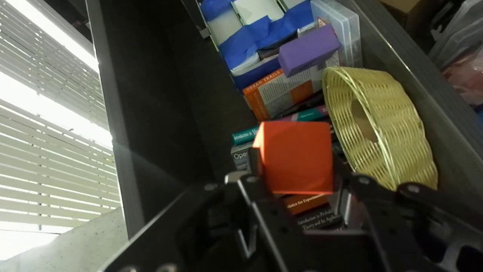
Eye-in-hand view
Distance of the basket at (x=402, y=125) from the lens? Round it. Use a full sentence.
Measured from the camera, the basket at (x=402, y=125) is 12 inches away.
Which is nearest the camera out of the blue-and-white box at (x=251, y=37) and the purple block at (x=309, y=49)? Use a full sentence.
Comparing the blue-and-white box at (x=251, y=37) with the purple block at (x=309, y=49), the nearer to the camera is the purple block.
what is distance of the orange block at (x=296, y=152) to the camera
Round it. Use a full sentence.
The range from the camera to the orange block at (x=296, y=152) is 6 inches.
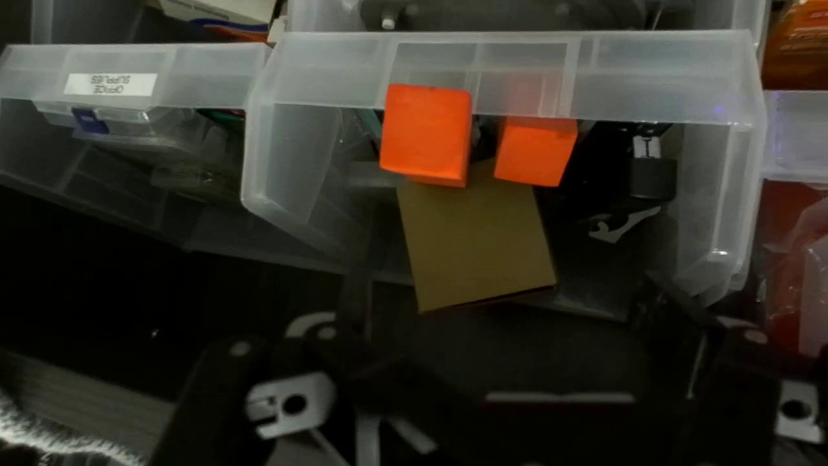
Distance of the smaller orange-red block at (x=537, y=153) from the lens? Round it. Use a full sentence.
Measured from the camera, the smaller orange-red block at (x=537, y=153) is 10 inches away.
